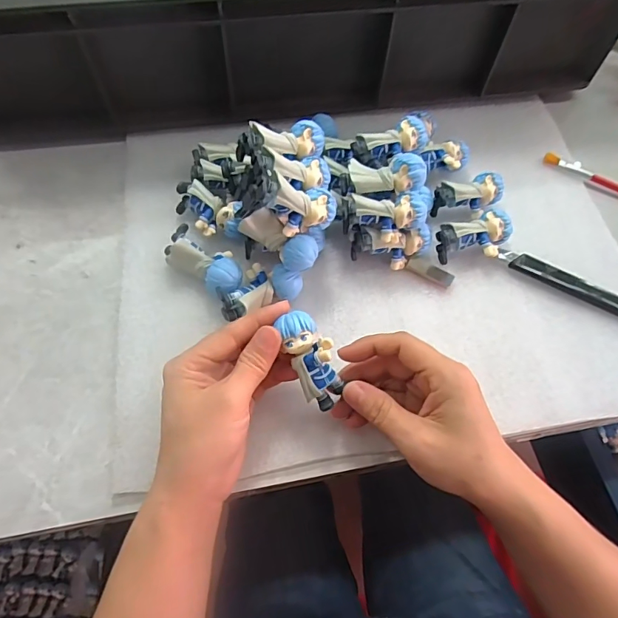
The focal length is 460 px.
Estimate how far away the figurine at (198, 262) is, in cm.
34.7
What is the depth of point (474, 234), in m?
0.354
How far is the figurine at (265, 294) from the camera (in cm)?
33.8
